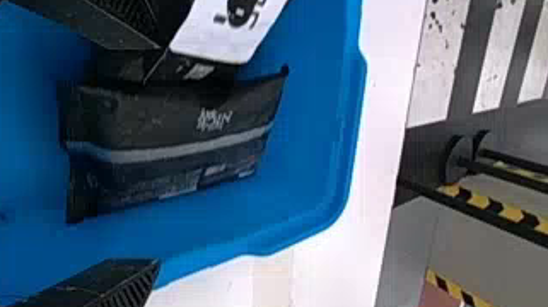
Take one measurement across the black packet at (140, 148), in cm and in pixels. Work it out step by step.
Real size ≈ 12.3 cm
Endpoints: (68, 155), (267, 138)
Size in pixels = √((267 - 68)² + (155 - 138)²) = 200 px
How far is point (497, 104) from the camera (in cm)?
253.8
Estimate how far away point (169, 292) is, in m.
0.283
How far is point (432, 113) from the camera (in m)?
1.994
